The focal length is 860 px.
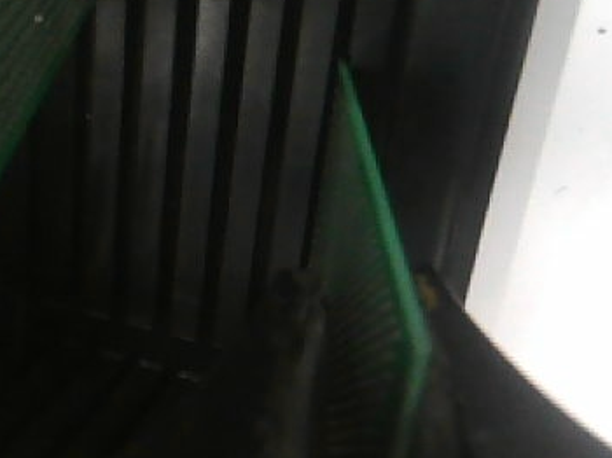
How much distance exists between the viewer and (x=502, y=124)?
149mm

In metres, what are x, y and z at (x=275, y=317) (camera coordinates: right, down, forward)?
(-0.004, 0.010, 0.105)

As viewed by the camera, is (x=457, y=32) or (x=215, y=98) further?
(x=215, y=98)

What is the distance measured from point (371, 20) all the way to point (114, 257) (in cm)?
7.8

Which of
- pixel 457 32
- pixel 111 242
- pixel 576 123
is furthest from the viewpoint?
pixel 111 242

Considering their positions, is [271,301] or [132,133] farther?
[132,133]

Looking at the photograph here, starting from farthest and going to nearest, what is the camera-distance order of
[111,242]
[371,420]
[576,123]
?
1. [111,242]
2. [576,123]
3. [371,420]

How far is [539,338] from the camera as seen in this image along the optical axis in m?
0.18

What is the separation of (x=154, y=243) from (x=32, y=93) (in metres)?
0.07

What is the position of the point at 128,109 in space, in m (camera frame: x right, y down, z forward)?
(-0.036, -0.024, 0.173)

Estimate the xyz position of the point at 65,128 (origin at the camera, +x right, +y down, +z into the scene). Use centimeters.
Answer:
(-4.9, -2.1, 17.8)

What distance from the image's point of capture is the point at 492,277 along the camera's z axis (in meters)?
0.18

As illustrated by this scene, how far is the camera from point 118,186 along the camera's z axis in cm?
18.0

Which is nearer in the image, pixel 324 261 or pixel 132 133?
pixel 324 261

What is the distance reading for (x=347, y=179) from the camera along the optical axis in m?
0.14

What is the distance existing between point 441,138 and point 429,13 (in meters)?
0.02

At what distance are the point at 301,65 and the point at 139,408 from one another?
0.08 metres

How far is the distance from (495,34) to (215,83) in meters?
0.06

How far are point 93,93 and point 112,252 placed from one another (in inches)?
1.39

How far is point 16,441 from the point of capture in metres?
0.17

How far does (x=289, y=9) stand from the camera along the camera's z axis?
15.3 centimetres

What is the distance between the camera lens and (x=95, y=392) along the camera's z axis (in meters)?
0.19

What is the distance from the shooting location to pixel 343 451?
10.9 cm
